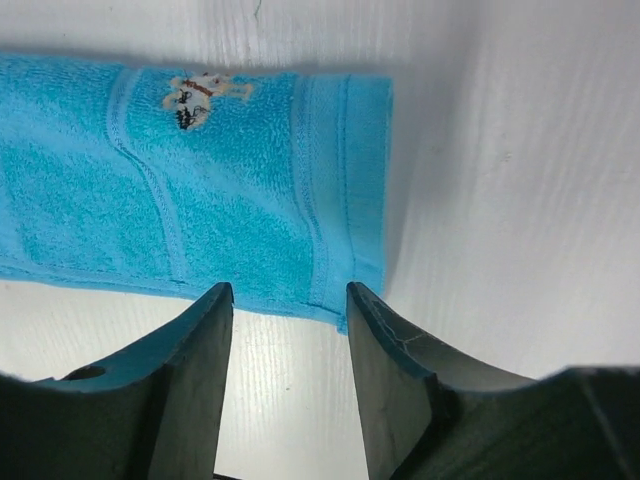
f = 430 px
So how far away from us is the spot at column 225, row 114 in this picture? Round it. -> 6 in
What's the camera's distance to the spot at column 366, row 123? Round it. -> 6 in
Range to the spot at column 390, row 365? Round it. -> 3 in
